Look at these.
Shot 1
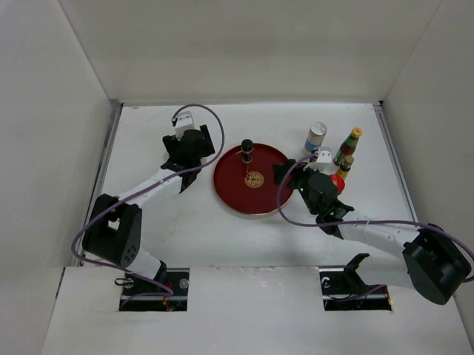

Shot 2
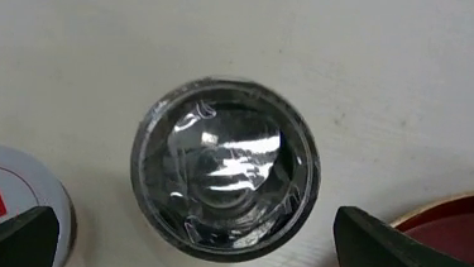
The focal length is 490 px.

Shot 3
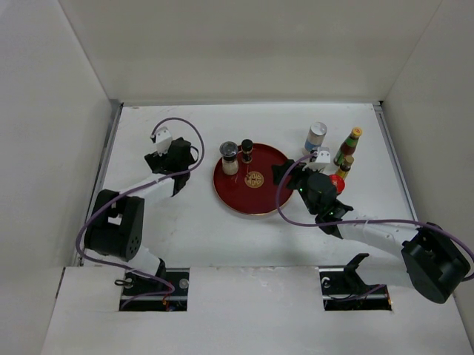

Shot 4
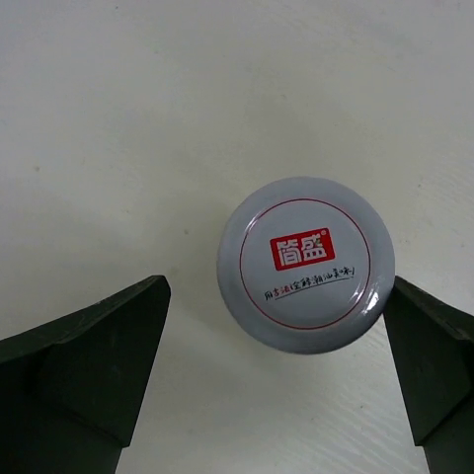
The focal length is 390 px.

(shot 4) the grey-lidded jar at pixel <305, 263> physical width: 6.1 cm.
